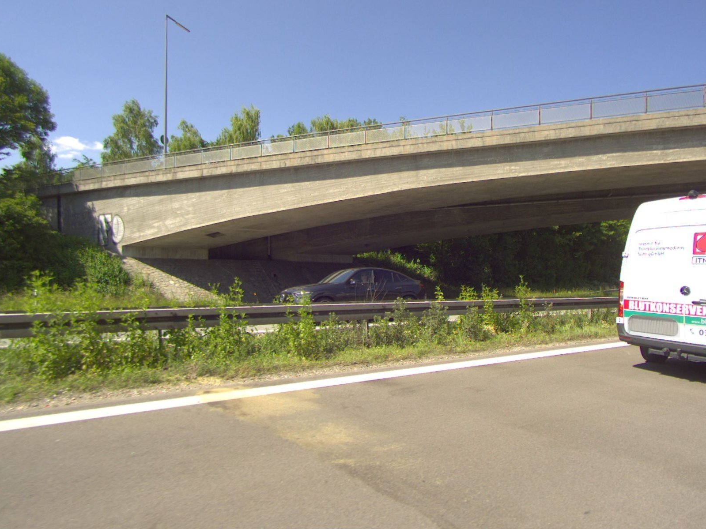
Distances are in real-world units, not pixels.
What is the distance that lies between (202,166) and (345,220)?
11776mm

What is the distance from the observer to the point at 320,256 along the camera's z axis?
36.9 m

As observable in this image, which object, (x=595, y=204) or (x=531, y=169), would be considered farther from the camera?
(x=595, y=204)

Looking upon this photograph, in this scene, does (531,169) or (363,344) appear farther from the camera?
(531,169)

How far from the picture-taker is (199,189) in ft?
87.0

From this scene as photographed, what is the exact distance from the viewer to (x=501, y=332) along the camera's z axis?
9731 millimetres

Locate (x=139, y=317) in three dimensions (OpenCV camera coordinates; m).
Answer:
(-3.21, 0.76, 6.41)

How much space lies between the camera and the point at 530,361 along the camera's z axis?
7.06 meters

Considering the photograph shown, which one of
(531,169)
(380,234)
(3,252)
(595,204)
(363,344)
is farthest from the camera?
(380,234)

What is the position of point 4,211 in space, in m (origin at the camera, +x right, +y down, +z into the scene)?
(-18.59, -2.74, 22.51)

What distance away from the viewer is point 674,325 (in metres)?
5.13

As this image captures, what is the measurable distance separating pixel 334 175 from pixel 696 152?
16187 millimetres

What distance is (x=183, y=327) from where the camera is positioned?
6507 millimetres

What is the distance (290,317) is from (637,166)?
774 inches

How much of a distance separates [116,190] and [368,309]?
2657 centimetres

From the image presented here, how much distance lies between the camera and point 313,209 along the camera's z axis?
25.8 meters

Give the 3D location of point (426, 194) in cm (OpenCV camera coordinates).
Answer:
(406, -375, 2431)

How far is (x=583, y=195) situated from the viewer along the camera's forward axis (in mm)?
28682

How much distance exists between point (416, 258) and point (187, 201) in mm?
21646

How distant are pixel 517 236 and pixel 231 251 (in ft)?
95.3

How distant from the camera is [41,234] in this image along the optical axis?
78.9ft

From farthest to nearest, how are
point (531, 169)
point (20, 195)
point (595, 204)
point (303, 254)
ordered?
point (303, 254) → point (595, 204) → point (20, 195) → point (531, 169)

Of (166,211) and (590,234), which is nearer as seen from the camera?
(166,211)
